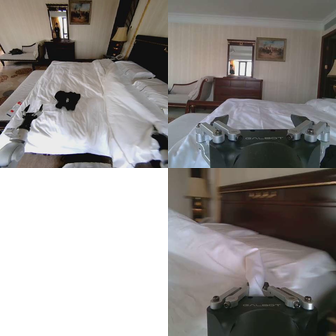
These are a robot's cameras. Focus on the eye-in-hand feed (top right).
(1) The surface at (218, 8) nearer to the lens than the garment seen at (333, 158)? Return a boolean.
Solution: false
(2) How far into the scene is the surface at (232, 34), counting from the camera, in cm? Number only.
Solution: 367.1
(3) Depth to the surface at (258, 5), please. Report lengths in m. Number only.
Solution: 3.034
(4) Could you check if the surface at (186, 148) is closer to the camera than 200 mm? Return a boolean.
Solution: false
